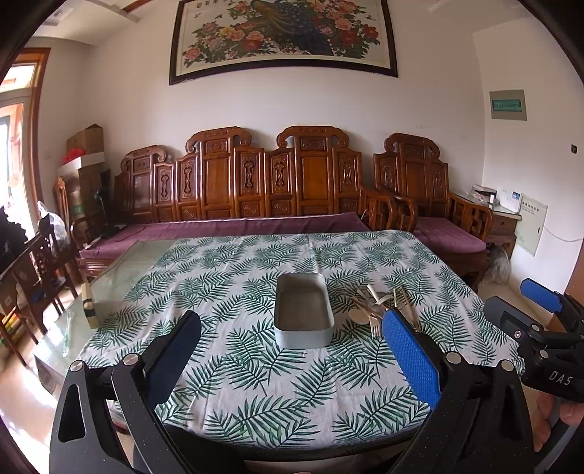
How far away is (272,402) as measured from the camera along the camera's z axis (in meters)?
0.312

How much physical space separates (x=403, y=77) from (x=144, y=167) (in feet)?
7.321

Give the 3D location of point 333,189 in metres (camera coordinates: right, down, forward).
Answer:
(0.294, -0.415, 1.528)

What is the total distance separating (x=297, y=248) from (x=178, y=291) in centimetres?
45.3

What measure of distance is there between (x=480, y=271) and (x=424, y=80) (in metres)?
1.563

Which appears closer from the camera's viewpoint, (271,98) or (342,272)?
(342,272)

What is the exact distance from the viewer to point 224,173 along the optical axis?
150.8cm

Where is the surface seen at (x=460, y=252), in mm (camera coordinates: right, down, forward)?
(983, 25, 1040)

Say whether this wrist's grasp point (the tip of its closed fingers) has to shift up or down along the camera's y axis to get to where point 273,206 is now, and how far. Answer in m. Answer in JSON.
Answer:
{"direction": "up", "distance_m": 0.329}

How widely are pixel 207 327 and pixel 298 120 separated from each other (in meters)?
1.478

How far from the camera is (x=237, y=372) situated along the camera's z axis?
1.206ft

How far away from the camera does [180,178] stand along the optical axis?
1514 mm

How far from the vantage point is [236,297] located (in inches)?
22.84

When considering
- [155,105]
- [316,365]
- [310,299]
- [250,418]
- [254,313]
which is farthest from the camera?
[155,105]

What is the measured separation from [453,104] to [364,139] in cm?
101.5

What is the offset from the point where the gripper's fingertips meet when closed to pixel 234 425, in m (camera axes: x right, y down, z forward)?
(-0.091, 0.247, 0.135)

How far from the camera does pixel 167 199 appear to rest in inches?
60.72

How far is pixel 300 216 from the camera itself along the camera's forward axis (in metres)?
1.575

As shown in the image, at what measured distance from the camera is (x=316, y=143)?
145.7cm

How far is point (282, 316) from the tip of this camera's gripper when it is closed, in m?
0.401

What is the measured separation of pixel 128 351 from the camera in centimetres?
37.3

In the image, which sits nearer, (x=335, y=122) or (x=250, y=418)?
(x=250, y=418)

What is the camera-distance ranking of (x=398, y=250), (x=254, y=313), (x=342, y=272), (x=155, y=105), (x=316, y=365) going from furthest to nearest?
(x=155, y=105)
(x=398, y=250)
(x=342, y=272)
(x=254, y=313)
(x=316, y=365)

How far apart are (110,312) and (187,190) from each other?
1.249 m

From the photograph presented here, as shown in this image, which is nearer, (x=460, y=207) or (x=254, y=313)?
(x=254, y=313)

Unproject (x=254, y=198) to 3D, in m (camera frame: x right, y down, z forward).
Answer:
(-0.259, -0.353, 1.543)

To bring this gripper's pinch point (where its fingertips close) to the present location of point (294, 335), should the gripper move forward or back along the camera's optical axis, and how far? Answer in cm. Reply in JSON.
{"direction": "forward", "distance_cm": 27.4}
